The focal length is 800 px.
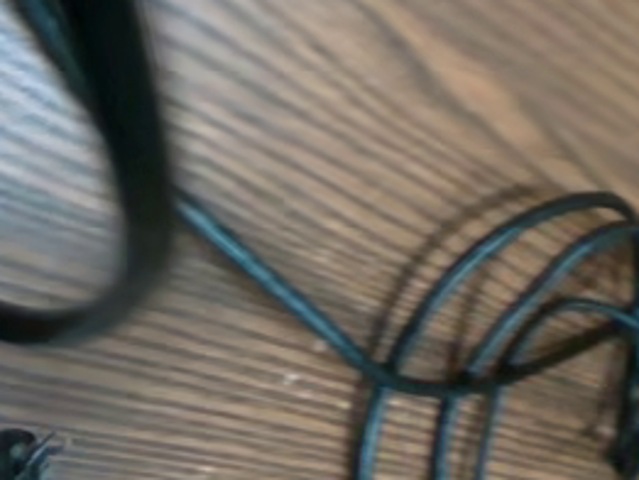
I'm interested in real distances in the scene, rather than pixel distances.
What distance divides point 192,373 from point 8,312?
1.63 inches

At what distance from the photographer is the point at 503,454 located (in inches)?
9.96

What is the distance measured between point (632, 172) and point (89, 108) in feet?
0.61

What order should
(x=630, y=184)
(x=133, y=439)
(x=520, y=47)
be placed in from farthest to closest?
(x=630, y=184) > (x=520, y=47) > (x=133, y=439)

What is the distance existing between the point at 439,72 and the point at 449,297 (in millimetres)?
64

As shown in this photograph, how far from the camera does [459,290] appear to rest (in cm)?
22.5

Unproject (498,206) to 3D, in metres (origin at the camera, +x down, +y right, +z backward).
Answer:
(-0.010, 0.053, -0.228)

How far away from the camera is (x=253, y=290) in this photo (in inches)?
7.31

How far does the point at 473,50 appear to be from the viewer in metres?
0.21

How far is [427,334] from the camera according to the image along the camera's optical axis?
0.727ft

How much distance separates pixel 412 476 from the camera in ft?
0.75

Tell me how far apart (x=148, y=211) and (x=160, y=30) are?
0.119ft

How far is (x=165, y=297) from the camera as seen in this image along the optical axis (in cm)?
17.4

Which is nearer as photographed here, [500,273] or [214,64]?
[214,64]

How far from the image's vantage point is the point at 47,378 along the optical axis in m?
0.16

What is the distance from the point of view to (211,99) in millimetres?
170

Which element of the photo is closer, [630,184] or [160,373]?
[160,373]

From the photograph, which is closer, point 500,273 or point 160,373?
point 160,373

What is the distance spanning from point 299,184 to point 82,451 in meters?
0.07

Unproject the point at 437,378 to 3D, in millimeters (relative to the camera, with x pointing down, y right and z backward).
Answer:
(39, 34, -227)

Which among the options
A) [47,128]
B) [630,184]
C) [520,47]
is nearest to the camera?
[47,128]

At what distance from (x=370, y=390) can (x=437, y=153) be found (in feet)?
0.21

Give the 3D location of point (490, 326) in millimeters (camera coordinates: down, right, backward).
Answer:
(26, 52, -237)
